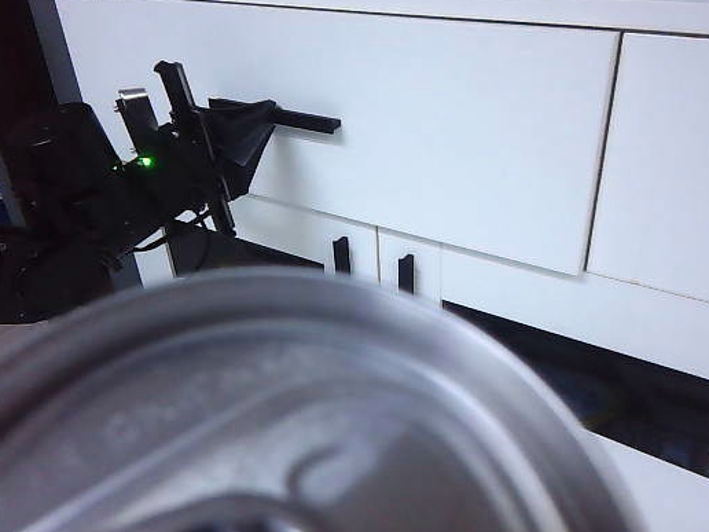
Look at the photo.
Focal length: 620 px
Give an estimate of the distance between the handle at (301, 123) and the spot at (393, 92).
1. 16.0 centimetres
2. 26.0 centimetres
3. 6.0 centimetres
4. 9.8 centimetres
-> 4
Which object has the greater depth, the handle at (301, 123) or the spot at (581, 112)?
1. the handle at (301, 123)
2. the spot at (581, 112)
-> 1
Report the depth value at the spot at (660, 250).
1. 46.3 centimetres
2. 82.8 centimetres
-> 1
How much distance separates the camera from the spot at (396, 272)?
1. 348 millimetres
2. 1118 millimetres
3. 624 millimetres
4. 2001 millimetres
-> 3
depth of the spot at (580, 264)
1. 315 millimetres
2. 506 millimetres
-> 2
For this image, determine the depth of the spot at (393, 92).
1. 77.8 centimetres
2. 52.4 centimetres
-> 2
